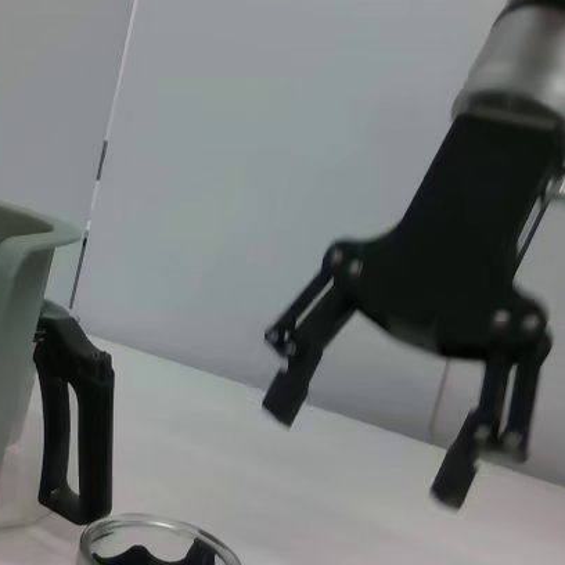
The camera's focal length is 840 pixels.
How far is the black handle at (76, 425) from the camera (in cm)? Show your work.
True size ≈ 11.0 cm
Edges: (72, 318), (80, 524)
Size in the image = √((80 − 72)² + (524 − 318)²) = 206 px
Distance = focal length × true size ÷ size in the image = 840 × 11.0 ÷ 206 = 44.9 cm
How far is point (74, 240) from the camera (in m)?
0.288
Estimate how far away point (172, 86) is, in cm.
86.6
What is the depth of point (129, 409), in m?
0.712
